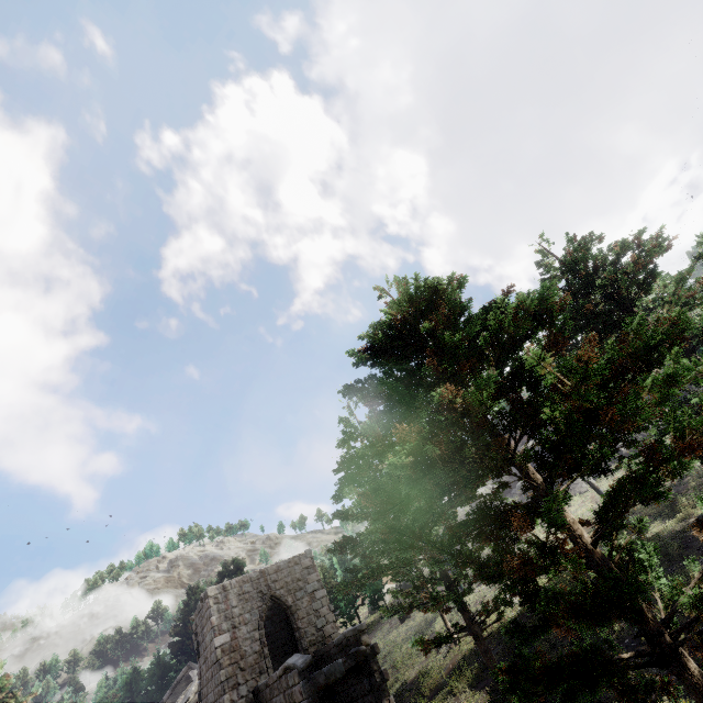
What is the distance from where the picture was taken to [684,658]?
3984 millimetres

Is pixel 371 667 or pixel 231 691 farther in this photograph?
pixel 231 691

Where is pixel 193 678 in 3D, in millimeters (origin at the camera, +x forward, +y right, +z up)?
(25109, -11260, -23344)

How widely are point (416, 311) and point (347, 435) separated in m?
10.0

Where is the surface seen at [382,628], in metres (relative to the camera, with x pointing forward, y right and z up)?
(42.53, 3.79, -33.56)

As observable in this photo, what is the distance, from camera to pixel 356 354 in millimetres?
7133

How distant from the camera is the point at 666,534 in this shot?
15.9 metres

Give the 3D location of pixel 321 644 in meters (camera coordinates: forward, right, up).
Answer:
(17.84, -1.53, -14.86)

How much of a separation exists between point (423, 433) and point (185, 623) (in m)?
57.6

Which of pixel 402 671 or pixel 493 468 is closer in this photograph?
pixel 493 468

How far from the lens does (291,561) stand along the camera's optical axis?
2011cm

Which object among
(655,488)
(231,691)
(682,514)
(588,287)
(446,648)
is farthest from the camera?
(446,648)

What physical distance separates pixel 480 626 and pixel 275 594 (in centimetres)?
1136

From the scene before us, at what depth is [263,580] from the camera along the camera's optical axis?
18828 mm

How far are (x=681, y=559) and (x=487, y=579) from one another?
13.8 metres

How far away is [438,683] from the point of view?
16.6 m

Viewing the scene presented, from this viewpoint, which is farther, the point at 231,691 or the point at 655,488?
the point at 231,691

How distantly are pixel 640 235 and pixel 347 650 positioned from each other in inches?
788

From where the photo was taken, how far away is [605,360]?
4.62 meters

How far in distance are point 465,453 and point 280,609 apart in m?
25.2

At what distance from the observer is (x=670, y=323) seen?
443 centimetres

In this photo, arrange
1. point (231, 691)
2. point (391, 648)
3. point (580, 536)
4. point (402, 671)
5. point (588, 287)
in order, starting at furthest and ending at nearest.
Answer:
point (391, 648), point (402, 671), point (231, 691), point (588, 287), point (580, 536)

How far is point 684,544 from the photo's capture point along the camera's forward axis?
1405cm
